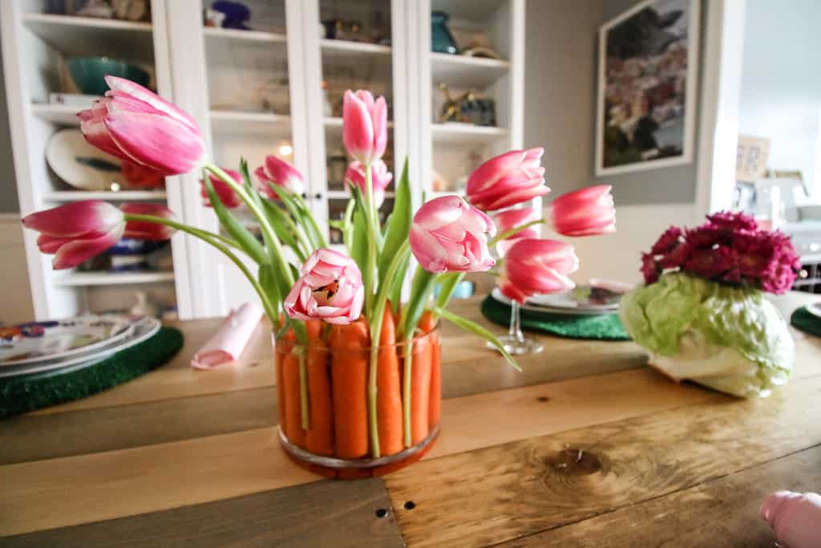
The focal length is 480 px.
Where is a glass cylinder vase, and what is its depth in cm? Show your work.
Position in the image: (344, 402)
Edges: (278, 402), (439, 403)
Size in the image = √((439 - 278)² + (403 - 402)²) = 161 px
Physical size ≈ 15.4 cm
Distance = focal length · physical size / size in the image = 480 · 15.4 / 161 = 45.9 cm
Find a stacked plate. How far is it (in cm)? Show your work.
Position in the image: (572, 302)
Edges: (491, 295), (617, 302)
Size in the image = √((617 - 491)² + (302 - 295)²) = 126 px
Physical size ≈ 26.8 cm
Distance = focal length · physical size / size in the image = 480 · 26.8 / 126 = 102.1 cm
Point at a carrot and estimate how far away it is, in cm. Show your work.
Position in the image: (389, 389)
Edges: (387, 306), (390, 453)
Size in the image = √((390 - 387)² + (453 - 306)²) = 147 px
Physical size ≈ 14.0 cm
Distance = focal length · physical size / size in the image = 480 · 14.0 / 147 = 45.7 cm
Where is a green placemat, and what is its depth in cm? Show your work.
Position in the image: (557, 322)
Edges: (482, 310), (628, 336)
Size in the image = √((628 - 482)² + (336 - 310)²) = 148 px
Physical size ≈ 29.3 cm
Distance = focal length · physical size / size in the image = 480 · 29.3 / 148 = 95.0 cm
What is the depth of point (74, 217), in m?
0.42
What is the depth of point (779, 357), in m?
0.58
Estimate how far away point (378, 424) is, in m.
0.45
